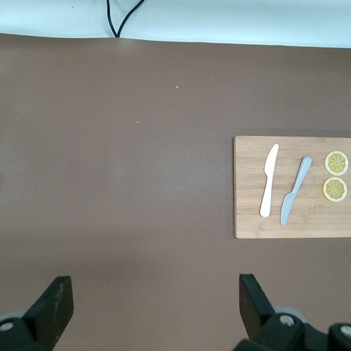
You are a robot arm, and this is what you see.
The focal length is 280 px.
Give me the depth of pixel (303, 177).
668 mm.
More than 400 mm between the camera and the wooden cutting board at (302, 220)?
Yes.
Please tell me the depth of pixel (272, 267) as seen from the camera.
659 mm.
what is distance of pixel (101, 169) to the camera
650 mm.
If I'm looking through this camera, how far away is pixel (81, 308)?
623 mm.
